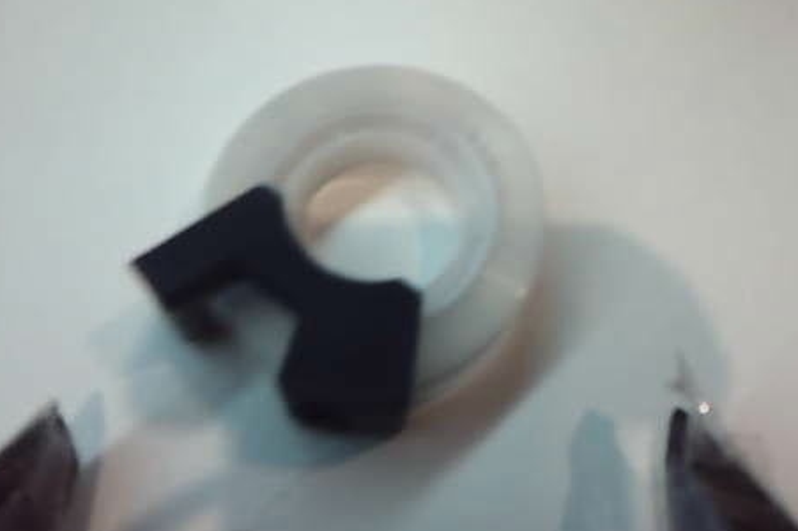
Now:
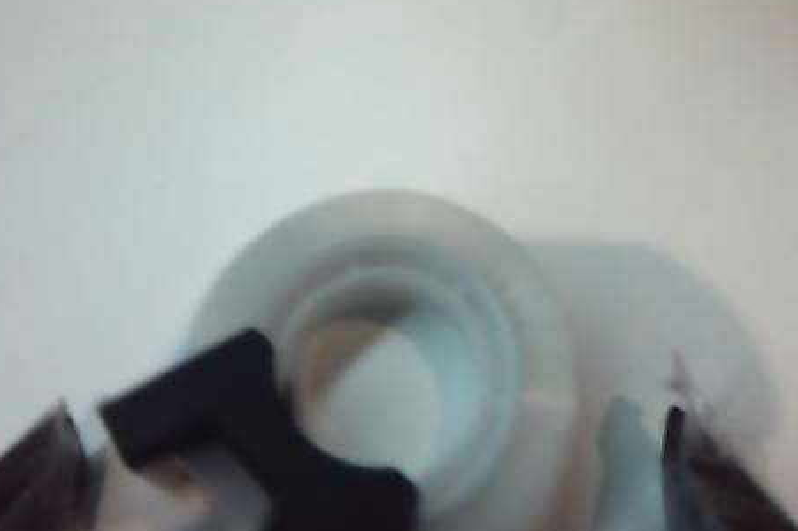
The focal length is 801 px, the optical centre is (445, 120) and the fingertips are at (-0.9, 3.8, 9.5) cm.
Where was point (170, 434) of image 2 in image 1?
[198, 277]
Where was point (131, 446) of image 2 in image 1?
[164, 289]
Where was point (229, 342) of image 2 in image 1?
[243, 196]
